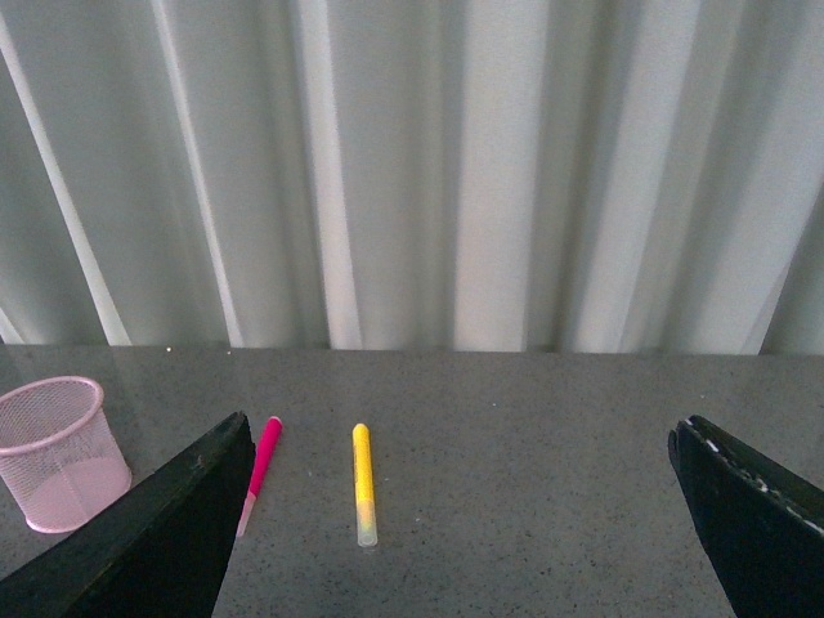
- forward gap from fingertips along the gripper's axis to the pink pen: 31.0 centimeters.
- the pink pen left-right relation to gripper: Left.
